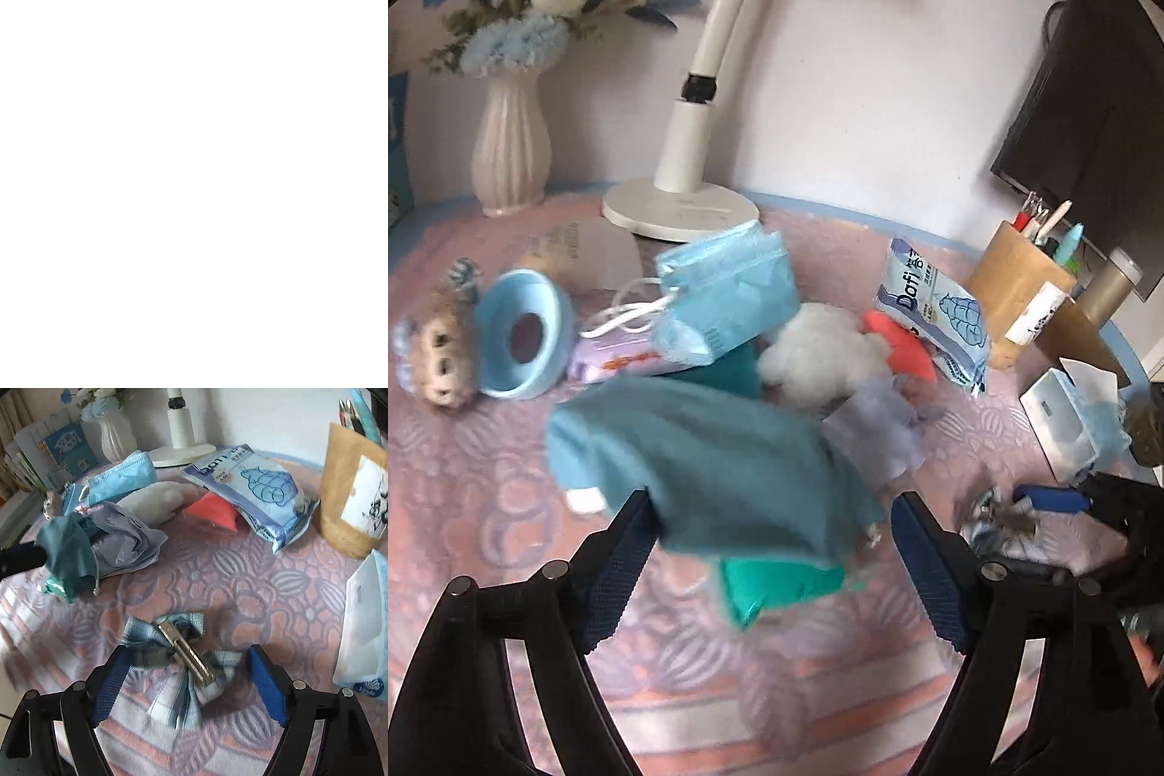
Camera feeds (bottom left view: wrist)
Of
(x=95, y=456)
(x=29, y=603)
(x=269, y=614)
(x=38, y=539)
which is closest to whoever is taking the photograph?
(x=269, y=614)

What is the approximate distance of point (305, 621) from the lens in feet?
0.390

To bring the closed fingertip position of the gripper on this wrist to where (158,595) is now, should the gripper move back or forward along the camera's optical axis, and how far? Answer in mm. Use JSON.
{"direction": "forward", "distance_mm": 25}

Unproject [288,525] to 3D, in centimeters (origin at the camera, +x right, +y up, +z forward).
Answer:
(8.0, 5.0, 13.8)

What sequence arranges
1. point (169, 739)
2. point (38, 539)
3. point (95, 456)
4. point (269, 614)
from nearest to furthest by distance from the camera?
point (169, 739)
point (269, 614)
point (38, 539)
point (95, 456)

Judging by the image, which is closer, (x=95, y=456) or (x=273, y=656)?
(x=273, y=656)

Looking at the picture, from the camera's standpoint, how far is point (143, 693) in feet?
0.354

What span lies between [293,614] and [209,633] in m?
0.065

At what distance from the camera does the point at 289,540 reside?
0.465 feet

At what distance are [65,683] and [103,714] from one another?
0.094m

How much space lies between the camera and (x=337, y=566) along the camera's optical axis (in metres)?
0.138

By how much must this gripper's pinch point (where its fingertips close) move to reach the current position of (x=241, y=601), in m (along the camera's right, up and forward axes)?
(0.040, 0.033, 0.011)

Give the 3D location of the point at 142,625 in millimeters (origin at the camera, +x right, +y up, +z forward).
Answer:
(-35, -29, 120)

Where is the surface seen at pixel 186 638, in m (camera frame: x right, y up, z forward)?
(-0.005, -0.038, 0.119)

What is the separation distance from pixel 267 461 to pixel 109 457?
17.11 inches

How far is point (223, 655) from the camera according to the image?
10.6cm

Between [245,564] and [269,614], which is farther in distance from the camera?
[245,564]

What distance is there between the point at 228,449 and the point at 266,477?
63 mm

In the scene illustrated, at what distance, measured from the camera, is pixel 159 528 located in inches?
7.75

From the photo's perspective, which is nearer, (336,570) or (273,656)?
(273,656)

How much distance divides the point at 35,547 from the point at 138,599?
4.00 inches

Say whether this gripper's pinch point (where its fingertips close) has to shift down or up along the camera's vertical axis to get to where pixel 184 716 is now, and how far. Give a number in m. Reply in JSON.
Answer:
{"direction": "down", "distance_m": 0.031}

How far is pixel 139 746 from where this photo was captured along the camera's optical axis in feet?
0.282

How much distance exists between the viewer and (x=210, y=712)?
9.6 cm

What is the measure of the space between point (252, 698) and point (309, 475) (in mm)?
343

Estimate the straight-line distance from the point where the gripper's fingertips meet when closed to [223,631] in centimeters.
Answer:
2.8

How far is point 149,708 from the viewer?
101mm
